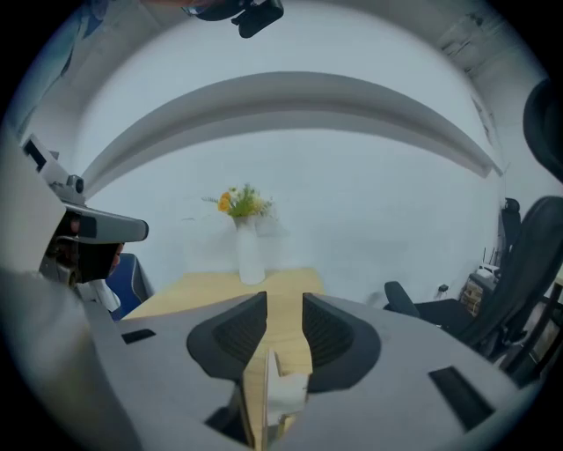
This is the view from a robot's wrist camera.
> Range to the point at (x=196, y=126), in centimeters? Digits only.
53.1
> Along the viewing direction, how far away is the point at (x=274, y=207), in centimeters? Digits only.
54.8
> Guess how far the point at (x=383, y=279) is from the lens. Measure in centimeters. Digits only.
54.7
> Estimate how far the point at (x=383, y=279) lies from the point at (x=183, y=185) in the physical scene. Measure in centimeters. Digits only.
111.6
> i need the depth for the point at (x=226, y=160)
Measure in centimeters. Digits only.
54.3
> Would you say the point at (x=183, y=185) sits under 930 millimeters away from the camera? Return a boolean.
True
